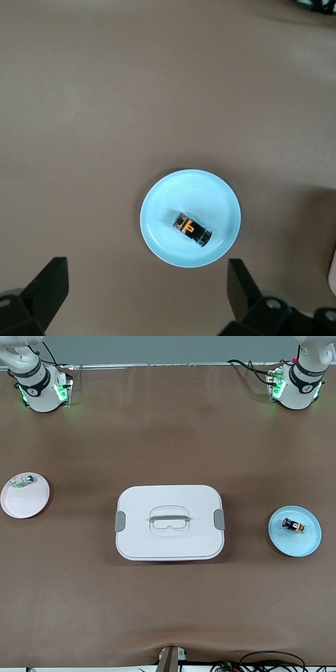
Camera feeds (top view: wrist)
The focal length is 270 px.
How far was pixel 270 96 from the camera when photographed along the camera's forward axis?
1.650 feet

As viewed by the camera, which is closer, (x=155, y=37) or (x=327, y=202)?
(x=155, y=37)

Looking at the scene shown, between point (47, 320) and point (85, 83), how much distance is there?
0.43 metres

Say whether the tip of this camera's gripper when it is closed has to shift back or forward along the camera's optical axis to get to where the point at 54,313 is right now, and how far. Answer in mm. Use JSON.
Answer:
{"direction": "back", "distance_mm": 30}

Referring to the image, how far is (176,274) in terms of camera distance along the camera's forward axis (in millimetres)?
529

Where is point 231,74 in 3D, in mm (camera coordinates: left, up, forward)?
(-115, 170, 495)

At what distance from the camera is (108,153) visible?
498mm

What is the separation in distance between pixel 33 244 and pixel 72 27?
1.323 feet

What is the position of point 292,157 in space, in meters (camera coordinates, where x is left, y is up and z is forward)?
(-0.236, 0.019, 0.517)

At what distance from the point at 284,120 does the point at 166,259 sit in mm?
341

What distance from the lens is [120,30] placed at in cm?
47.7

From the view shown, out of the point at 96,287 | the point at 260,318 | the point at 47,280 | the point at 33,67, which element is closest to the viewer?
the point at 260,318

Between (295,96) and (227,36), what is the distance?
0.17 metres

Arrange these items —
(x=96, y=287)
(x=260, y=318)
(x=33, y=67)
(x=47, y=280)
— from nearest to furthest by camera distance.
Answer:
(x=260, y=318), (x=47, y=280), (x=33, y=67), (x=96, y=287)

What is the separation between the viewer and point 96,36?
0.48 m

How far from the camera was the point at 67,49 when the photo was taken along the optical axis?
47.6 cm

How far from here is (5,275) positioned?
511 millimetres

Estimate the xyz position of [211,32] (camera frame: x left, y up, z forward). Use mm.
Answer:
(-77, 242, 486)

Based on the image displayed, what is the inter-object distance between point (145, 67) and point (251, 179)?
0.28 metres

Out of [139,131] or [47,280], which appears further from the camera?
[139,131]

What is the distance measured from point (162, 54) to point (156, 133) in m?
0.14

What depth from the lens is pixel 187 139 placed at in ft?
1.65

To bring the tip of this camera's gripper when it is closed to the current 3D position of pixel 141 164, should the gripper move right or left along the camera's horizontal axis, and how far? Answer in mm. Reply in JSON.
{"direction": "left", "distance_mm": 36}

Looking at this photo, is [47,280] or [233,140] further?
[233,140]

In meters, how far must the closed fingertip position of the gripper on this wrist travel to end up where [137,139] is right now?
0.36

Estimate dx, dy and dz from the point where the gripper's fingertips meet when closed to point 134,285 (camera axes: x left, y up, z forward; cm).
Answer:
(5.3, -16.7, 36.3)

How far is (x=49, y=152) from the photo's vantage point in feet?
1.61
